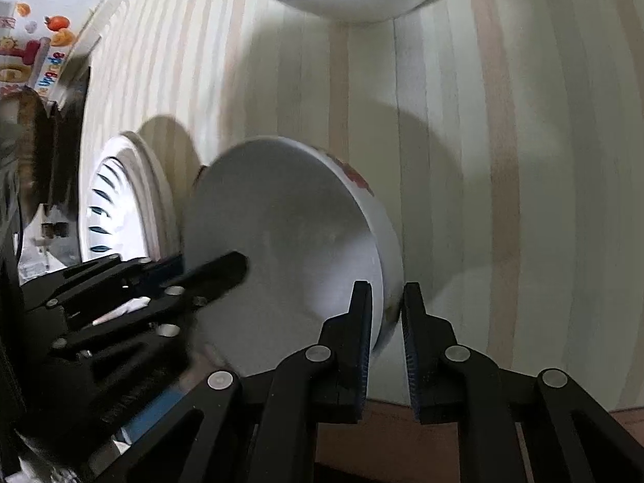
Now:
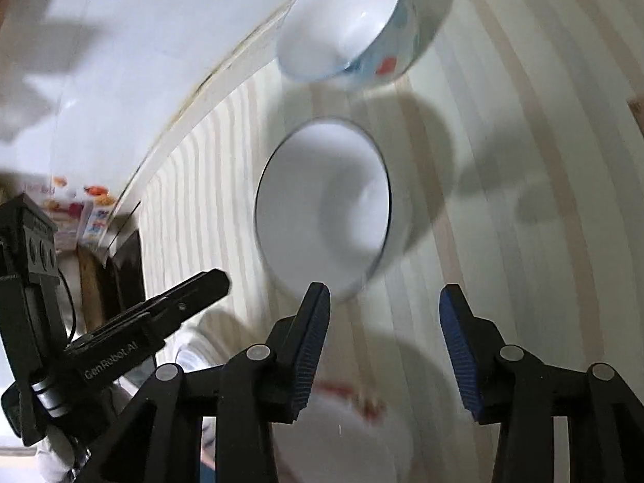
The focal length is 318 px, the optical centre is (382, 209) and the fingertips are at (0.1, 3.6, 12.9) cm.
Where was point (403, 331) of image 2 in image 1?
[408, 104]
